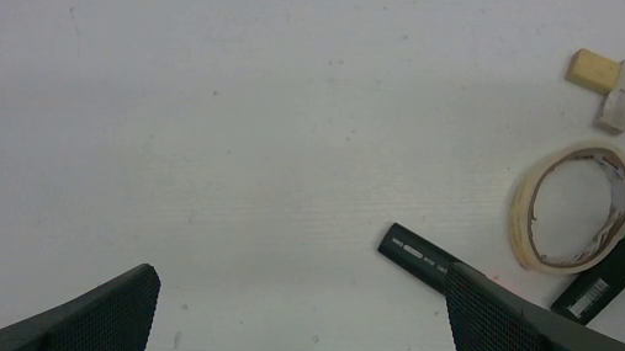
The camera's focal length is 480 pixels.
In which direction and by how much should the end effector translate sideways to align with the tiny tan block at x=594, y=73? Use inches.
right by 8
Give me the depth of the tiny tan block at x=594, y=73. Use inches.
14
